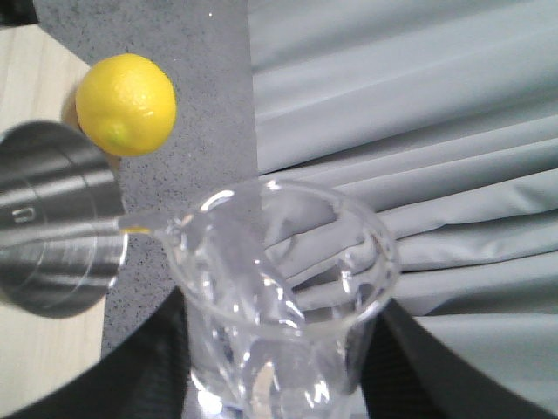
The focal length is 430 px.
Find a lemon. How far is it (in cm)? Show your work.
Position in the image: (125, 96)
Endpoints: (125, 53), (125, 155)
Apparent size = 155 - 53 = 102 px
Real size ≈ 7.0 cm
Distance = focal length * real size / apparent size = 430 * 7.0 / 102 = 29.5 cm
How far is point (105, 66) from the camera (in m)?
0.285
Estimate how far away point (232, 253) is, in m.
0.107
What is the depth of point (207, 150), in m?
0.522
